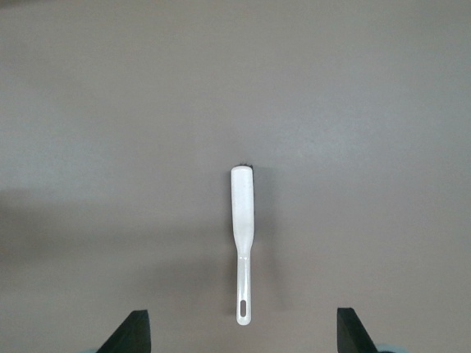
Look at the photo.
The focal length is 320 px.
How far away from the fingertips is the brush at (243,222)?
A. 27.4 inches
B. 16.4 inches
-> B
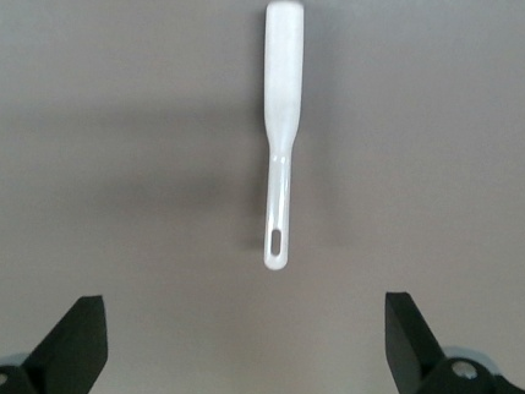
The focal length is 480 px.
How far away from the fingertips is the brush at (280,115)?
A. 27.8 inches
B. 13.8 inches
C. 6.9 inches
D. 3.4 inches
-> B
